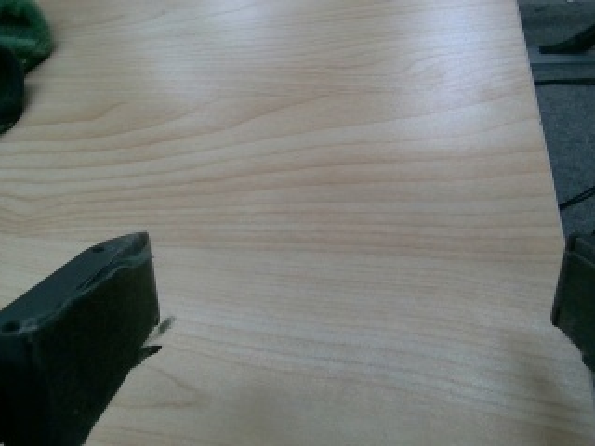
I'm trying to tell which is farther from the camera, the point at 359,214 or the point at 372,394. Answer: point at 359,214
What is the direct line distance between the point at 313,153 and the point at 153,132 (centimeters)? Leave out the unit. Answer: 8.3
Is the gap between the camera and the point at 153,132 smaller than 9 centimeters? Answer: nope
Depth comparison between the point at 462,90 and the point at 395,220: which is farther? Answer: point at 462,90
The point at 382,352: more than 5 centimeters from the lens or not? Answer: yep
